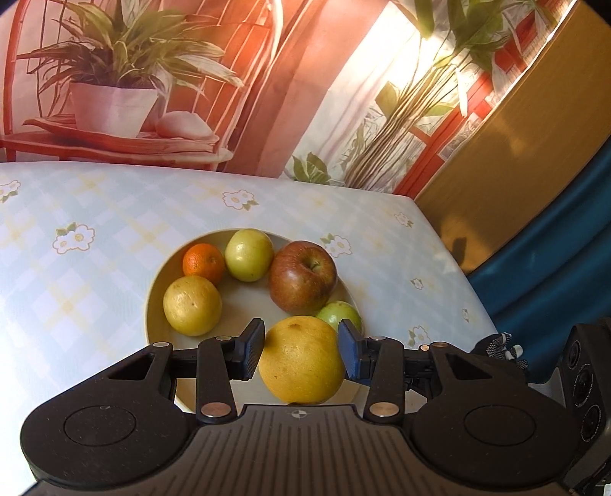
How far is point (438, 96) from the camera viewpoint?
44.8 cm

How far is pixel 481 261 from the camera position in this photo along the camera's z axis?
76.9 centimetres

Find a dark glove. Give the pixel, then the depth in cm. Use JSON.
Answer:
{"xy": [500, 345], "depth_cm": 36.3}

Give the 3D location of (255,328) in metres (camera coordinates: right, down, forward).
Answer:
(-0.021, 0.033, 0.130)

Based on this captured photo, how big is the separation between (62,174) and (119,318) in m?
0.205

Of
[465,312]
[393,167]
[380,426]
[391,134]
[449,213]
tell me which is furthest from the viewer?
[449,213]

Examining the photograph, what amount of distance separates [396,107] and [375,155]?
120mm

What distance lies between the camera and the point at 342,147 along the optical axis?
523 mm

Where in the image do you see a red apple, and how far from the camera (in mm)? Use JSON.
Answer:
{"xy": [303, 275], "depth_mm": 235}

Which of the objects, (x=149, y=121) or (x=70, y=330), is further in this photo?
(x=149, y=121)

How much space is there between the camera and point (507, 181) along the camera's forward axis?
1.906ft

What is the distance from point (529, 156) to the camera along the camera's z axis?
0.513 m

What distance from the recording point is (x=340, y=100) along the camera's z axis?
0.430 meters

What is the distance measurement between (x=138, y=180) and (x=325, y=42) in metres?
0.319

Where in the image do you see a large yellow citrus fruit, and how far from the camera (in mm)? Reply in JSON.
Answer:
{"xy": [301, 361], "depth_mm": 145}

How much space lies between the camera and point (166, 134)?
37.1cm

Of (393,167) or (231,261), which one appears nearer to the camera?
(231,261)

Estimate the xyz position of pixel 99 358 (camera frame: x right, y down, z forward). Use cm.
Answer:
(-15.3, 7.7, 16.9)

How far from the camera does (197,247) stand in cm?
23.1

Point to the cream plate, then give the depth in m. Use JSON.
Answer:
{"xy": [156, 305], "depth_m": 0.197}

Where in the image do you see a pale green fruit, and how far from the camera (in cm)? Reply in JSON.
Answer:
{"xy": [249, 254], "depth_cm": 24.4}

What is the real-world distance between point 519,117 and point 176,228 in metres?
0.741
